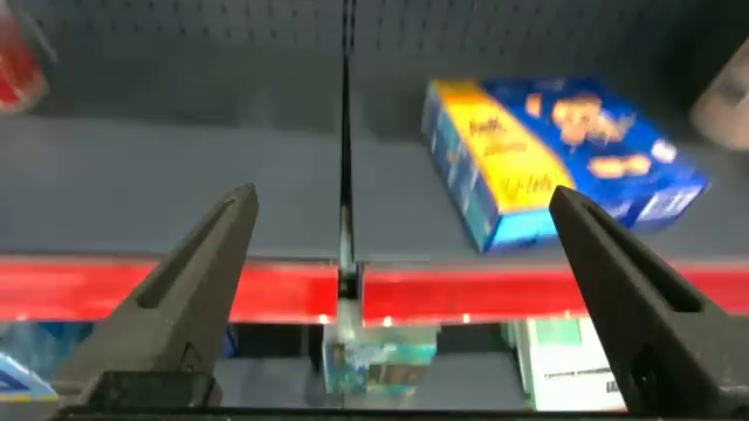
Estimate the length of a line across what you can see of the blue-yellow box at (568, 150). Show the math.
Physical size ≈ 16.4 cm
Endpoints: (438, 169), (666, 137)
Size in pixels = √((666 - 438)² + (169 - 137)²) = 230 px
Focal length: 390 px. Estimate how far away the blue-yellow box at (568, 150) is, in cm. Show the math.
Depth = focal length · physical size / size in pixels = 390 · 16.4 / 230 = 27.8 cm
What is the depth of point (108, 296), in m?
0.235
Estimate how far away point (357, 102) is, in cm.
36.9
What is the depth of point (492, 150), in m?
0.252
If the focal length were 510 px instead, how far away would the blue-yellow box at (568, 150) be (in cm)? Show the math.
Depth = focal length · physical size / size in pixels = 510 · 16.4 / 230 = 36.4 cm
